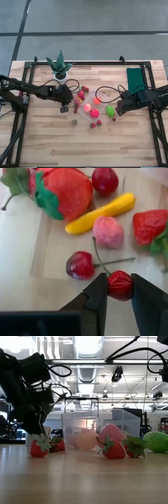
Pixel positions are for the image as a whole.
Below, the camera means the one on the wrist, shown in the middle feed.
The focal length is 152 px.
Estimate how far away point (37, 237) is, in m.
0.142
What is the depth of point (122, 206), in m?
0.130
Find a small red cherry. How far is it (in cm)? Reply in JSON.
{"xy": [120, 286], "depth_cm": 9.5}
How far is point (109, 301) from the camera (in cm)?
12.4
